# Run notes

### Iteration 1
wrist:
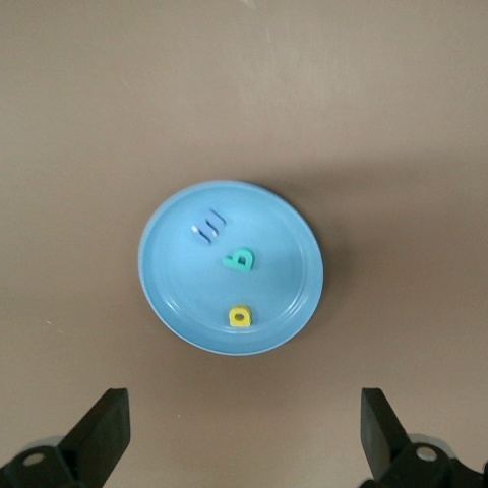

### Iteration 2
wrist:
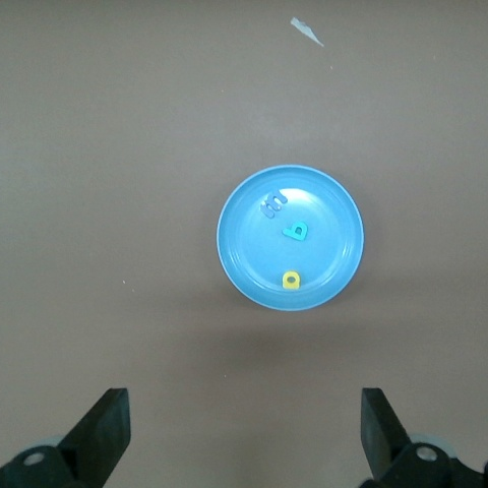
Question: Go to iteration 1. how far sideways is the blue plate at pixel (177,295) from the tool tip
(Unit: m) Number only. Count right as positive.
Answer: -0.097

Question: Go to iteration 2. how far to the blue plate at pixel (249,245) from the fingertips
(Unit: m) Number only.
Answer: 0.391

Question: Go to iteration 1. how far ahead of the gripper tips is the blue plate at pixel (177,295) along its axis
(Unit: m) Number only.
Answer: 0.284

